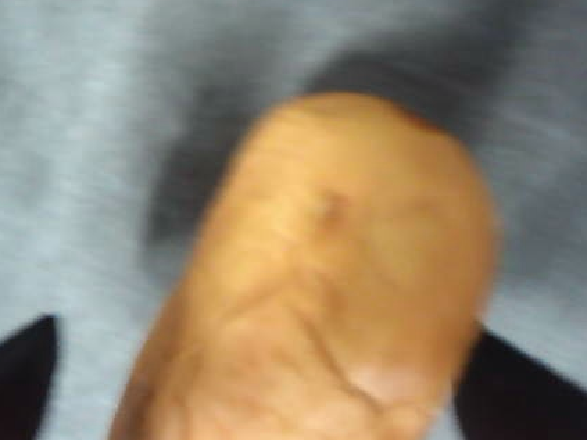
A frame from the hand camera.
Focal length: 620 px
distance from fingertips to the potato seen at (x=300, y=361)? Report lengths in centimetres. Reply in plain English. Measured from the fingertips, the potato seen at (x=300, y=361) is 3.3 centimetres away.
